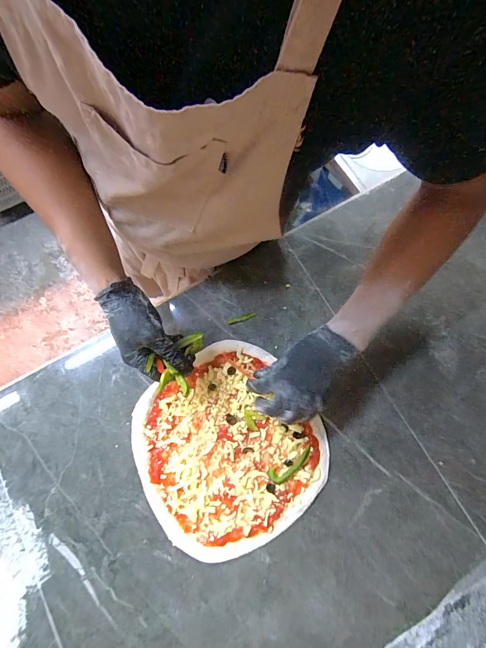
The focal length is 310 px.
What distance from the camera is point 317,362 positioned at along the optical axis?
406 millimetres

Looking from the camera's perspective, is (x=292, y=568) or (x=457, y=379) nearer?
(x=292, y=568)

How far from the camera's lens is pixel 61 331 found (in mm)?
1495

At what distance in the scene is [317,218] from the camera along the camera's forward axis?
0.573m

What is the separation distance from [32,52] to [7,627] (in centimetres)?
68.2

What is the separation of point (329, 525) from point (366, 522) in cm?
5.5

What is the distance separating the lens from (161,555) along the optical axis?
45.7 cm

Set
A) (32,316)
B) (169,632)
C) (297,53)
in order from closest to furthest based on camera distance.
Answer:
(297,53)
(169,632)
(32,316)

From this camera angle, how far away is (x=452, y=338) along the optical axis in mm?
511

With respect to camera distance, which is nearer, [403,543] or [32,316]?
[403,543]

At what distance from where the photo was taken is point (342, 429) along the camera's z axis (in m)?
0.490

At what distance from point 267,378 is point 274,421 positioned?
0.339ft

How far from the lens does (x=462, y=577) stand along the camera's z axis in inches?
17.36

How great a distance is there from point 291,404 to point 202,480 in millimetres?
198

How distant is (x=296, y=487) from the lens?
1.525 feet

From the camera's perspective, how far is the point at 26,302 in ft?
4.999

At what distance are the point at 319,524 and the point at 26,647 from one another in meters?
0.451

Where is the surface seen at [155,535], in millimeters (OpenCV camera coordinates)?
(-132, 317, 463)

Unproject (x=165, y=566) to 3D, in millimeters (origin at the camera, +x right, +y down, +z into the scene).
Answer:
(-114, 355, 453)

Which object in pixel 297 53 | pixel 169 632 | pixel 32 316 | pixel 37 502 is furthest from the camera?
pixel 32 316

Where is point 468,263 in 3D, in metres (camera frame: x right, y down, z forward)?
(0.393, -0.106, 0.538)

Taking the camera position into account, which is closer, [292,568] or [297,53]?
[297,53]

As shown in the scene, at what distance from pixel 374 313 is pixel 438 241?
0.111 m
